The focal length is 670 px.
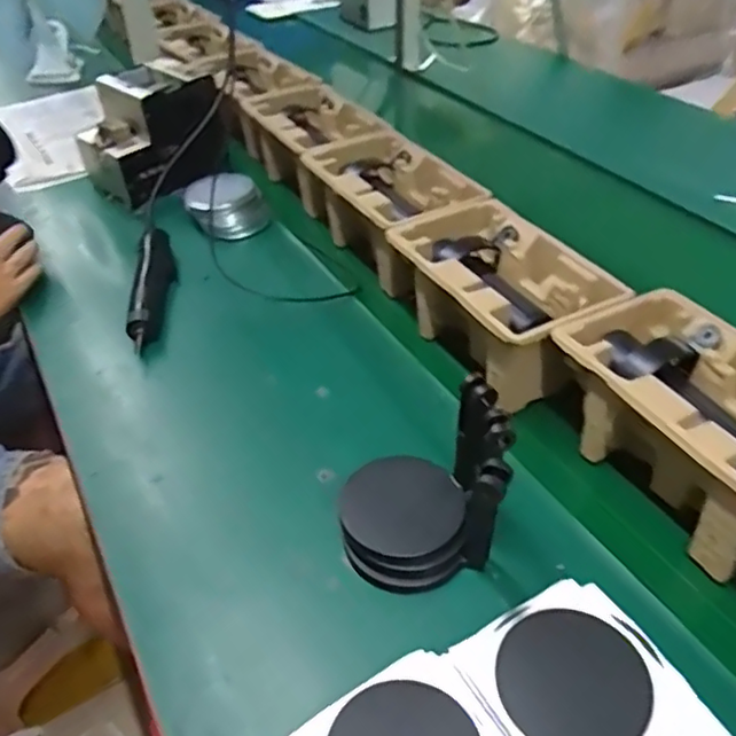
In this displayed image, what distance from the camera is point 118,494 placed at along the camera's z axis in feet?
1.986

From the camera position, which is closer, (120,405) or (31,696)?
(120,405)

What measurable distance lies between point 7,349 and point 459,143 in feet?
3.650

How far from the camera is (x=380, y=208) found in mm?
766

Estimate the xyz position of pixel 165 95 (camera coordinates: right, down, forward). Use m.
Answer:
(-0.286, -0.385, 0.953)

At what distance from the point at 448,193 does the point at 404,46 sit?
2.487ft

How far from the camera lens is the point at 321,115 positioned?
1007mm

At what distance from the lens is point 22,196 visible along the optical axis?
101.3 cm

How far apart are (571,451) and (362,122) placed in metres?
0.544

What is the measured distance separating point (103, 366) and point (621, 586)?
0.549 m

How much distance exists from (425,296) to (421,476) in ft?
0.742

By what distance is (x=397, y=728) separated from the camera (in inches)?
16.41

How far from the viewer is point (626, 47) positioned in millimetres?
1708

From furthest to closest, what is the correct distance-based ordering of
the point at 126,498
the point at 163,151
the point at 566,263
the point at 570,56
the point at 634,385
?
1. the point at 570,56
2. the point at 163,151
3. the point at 566,263
4. the point at 126,498
5. the point at 634,385

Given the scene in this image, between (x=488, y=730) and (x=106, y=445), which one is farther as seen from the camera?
(x=106, y=445)

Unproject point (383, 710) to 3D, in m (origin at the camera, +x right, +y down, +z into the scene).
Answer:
(0.010, 0.216, 0.426)

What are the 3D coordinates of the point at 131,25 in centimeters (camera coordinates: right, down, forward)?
(-43.1, -62.3, 122.7)

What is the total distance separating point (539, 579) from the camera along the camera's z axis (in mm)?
522

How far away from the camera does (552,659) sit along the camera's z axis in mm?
441

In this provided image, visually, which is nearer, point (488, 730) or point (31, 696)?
point (488, 730)

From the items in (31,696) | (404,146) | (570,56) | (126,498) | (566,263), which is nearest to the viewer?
(126,498)

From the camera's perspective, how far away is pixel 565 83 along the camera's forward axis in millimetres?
1490

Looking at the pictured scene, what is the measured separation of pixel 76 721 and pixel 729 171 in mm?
1738
